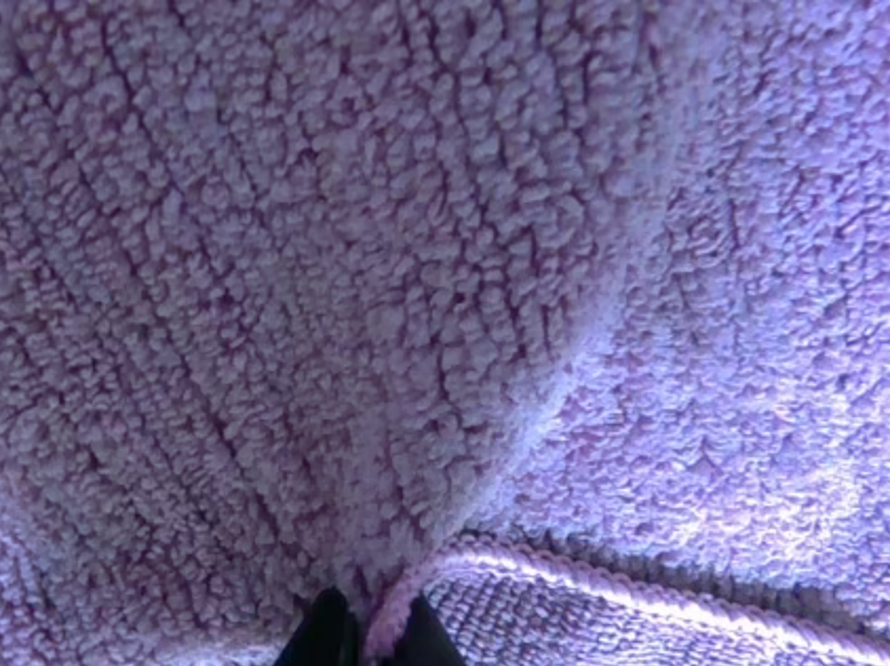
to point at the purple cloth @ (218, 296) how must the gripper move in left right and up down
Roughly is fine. 2 centimeters to the left, then 5 centimeters up
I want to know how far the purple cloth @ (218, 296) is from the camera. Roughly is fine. about 7 centimeters
